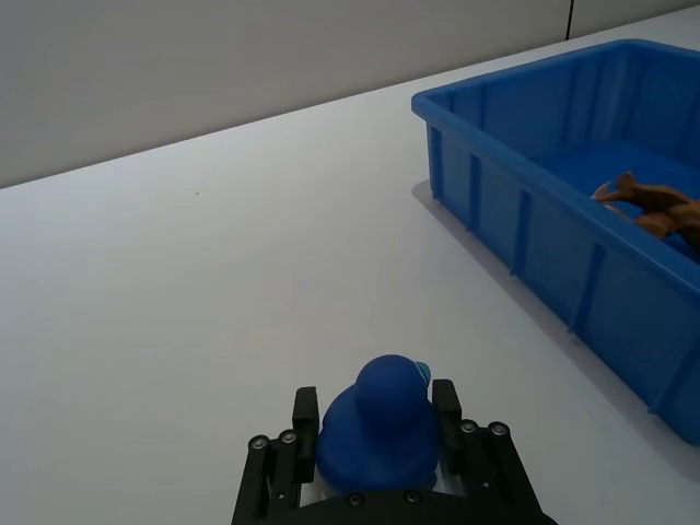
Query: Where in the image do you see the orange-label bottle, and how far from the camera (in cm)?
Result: I don't see an orange-label bottle.
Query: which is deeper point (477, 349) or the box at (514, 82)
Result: The box at (514, 82).
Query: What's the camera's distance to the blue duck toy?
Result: 15.2 centimeters.
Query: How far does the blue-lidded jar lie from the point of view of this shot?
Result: I'd need a view that shows the blue-lidded jar, and this one doesn't.
